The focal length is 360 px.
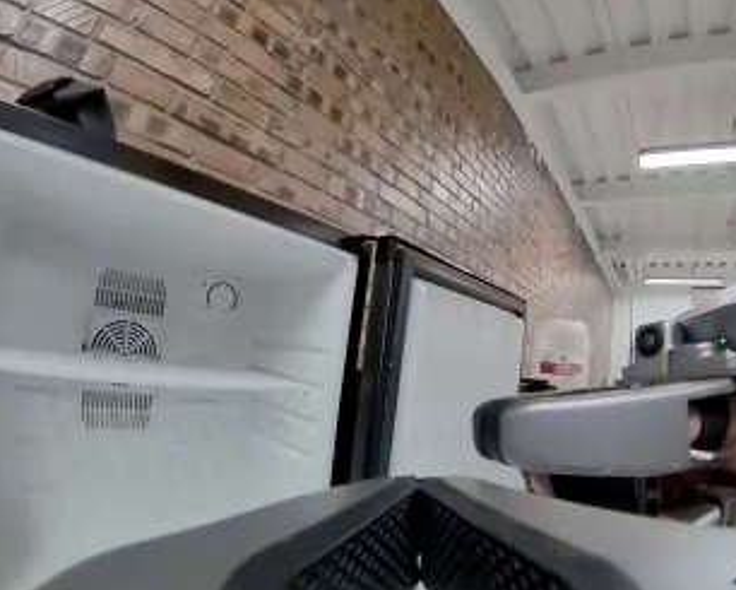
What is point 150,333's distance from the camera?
431mm

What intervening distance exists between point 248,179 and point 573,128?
2.641m

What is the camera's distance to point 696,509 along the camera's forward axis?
112mm

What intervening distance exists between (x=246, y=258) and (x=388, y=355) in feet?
0.661

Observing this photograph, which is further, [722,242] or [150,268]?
[722,242]

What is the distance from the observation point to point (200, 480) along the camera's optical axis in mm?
459

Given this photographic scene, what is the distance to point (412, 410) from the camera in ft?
1.320

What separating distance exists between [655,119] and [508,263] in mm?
1760

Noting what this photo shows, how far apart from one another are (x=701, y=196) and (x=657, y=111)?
1.337 m

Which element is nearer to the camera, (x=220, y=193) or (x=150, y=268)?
(x=220, y=193)

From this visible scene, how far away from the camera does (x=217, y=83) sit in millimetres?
620

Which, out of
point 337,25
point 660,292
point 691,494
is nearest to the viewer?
point 691,494

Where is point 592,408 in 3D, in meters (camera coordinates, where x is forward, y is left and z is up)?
(0.110, -0.078, -0.040)

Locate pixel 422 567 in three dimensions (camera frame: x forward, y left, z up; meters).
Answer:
(0.093, -0.015, -0.082)

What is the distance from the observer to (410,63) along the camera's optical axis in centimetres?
106.4

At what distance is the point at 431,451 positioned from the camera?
0.442 meters

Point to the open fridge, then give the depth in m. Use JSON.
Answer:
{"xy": [131, 410], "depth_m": 0.410}

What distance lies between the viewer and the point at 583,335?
148.5cm
